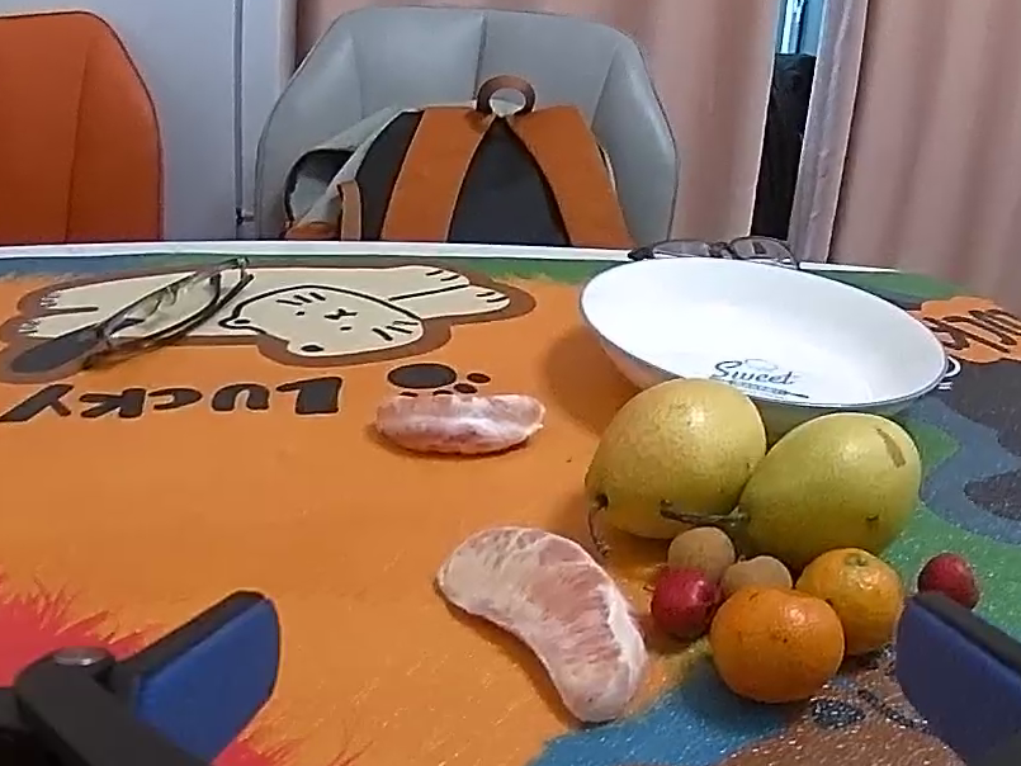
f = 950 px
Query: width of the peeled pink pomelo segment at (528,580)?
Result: 3.7 centimeters
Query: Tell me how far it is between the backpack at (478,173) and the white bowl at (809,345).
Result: 49.5 centimeters
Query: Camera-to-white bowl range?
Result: 55.6 centimeters
